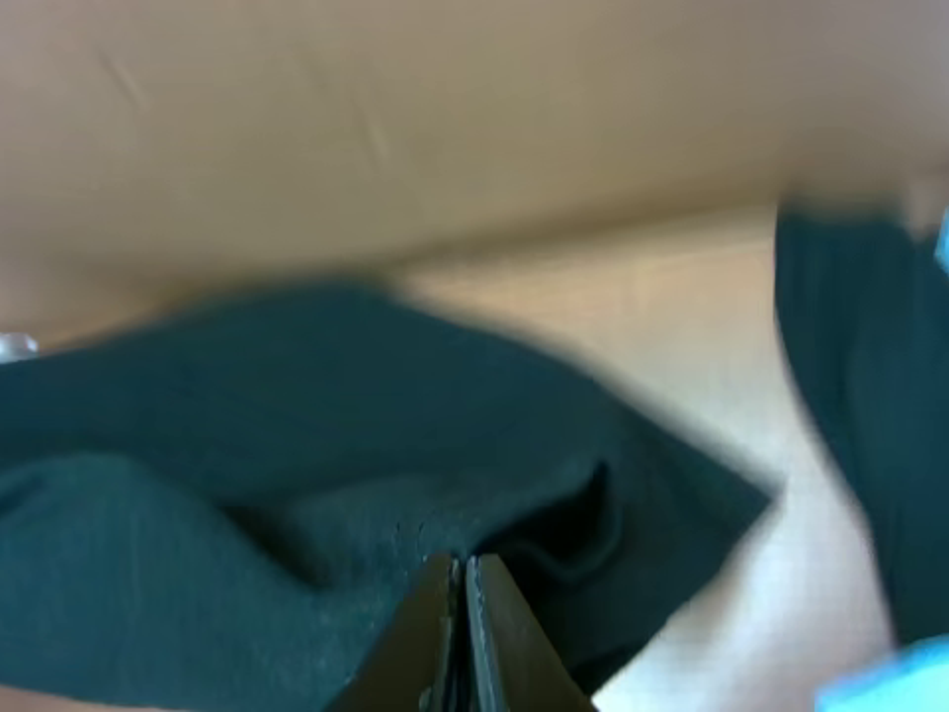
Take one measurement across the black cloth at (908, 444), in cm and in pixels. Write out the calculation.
Real size ~ 25.6 cm
Opposite edges: (866, 220), (945, 634)
Apparent size = sqrt((945 - 866)**2 + (634 - 220)**2) = 421 px
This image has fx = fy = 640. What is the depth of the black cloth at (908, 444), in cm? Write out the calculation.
Distance from the camera = focal length * real size / apparent size = 640 * 25.6 / 421 = 38.9 cm
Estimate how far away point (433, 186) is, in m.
0.428
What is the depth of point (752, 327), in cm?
44.3
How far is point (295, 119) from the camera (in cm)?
37.2
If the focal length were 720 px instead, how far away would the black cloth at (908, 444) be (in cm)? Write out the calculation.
Distance from the camera = focal length * real size / apparent size = 720 * 25.6 / 421 = 43.8 cm
